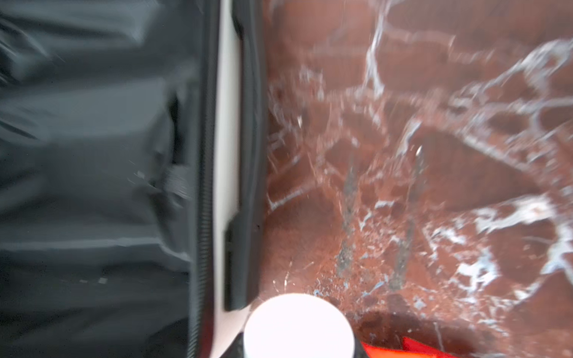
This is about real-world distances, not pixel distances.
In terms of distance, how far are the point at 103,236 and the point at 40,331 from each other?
0.090m

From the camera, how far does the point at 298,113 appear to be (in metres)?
0.238

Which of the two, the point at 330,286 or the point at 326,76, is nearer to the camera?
the point at 330,286

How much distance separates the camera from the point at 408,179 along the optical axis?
20.5 centimetres

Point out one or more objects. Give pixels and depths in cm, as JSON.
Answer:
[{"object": "desk", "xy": [490, 145], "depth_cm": 19.6}]

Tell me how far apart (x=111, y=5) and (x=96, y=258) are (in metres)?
0.231

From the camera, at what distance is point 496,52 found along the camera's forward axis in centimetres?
20.8

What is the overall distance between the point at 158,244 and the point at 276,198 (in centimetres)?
10.2

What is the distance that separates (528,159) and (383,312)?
152 millimetres

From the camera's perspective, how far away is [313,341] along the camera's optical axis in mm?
70

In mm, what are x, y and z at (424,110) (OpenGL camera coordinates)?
(113, 52, -213)

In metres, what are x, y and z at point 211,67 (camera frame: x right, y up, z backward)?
(-0.039, 0.054, -0.139)

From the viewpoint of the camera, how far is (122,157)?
26.1 cm

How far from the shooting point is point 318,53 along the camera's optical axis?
0.804 ft

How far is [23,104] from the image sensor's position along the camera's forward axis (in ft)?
0.938

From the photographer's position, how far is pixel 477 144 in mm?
198

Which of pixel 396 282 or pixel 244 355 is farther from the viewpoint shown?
pixel 396 282

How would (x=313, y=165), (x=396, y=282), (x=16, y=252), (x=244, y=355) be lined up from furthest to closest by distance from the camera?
(x=16, y=252), (x=313, y=165), (x=396, y=282), (x=244, y=355)
